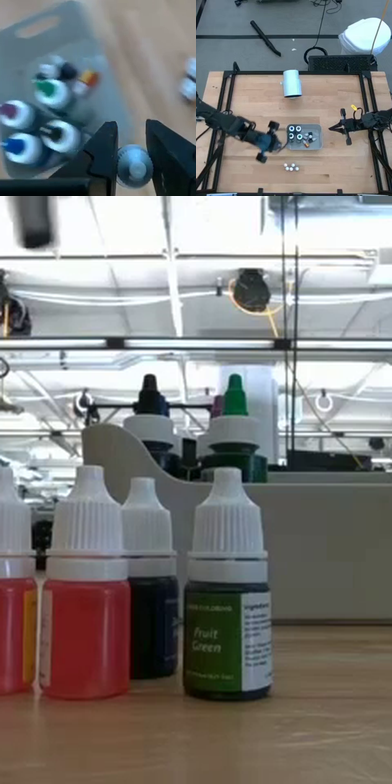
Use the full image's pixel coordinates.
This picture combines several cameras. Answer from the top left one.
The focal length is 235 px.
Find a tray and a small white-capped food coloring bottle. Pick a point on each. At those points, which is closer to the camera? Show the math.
Tray: at (19, 40), depth: about 31.2 cm
Small white-capped food coloring bottle: at (132, 165), depth: about 8.7 cm
Comparison: 8.7 < 31.2
Answer: small white-capped food coloring bottle
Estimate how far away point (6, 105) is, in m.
0.226
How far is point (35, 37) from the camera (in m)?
0.320
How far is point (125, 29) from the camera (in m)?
0.352
